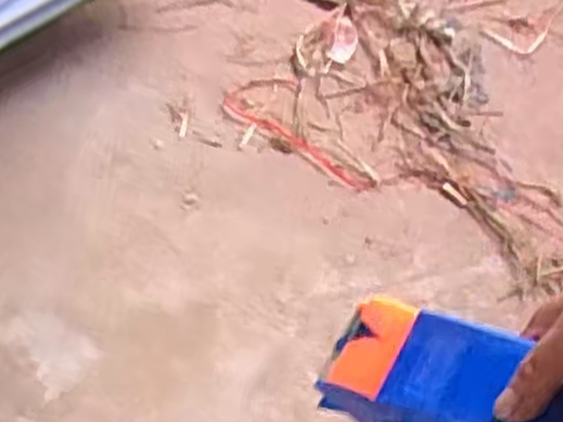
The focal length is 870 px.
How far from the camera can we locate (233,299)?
38.34 inches

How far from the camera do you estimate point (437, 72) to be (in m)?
1.284

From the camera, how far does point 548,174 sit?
1.153 m

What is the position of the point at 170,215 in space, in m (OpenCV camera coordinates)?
(-0.133, 0.005, 1.053)

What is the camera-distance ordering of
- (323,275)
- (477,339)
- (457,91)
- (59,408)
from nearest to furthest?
(477,339) < (59,408) < (323,275) < (457,91)

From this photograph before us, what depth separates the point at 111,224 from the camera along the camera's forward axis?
1035mm

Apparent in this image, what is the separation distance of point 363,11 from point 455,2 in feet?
0.549

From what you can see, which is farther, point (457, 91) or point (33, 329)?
point (457, 91)

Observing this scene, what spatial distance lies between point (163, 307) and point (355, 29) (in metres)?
0.583

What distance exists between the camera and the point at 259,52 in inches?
49.54

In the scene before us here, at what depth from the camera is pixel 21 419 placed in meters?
0.857

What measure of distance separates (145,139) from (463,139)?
429mm

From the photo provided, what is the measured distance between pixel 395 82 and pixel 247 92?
0.218m

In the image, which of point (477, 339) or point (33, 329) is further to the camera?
point (33, 329)

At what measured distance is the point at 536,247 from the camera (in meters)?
1.066

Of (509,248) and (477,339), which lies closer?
(477,339)

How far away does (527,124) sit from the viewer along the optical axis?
4.097ft

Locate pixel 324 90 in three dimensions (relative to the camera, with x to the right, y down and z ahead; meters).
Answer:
(0.062, -0.170, 1.219)

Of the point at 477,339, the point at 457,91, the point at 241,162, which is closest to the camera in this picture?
the point at 477,339

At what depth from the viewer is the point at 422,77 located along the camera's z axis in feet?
4.180

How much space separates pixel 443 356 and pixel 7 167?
728 mm

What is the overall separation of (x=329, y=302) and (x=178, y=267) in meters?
0.178

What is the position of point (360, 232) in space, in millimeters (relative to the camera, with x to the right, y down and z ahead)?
(97, 26, 1051)
